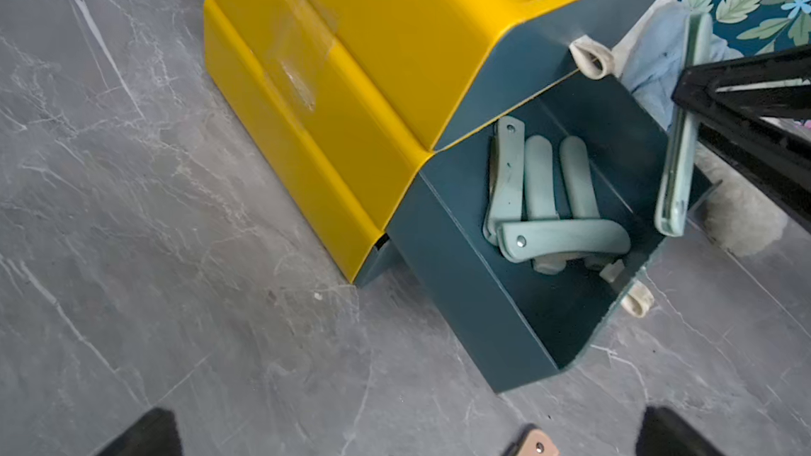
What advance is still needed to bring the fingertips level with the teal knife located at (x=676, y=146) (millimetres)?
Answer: 136 mm from the fingertips.
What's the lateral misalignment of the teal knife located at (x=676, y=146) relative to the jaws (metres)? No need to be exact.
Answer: Estimate: 0.12 m right.
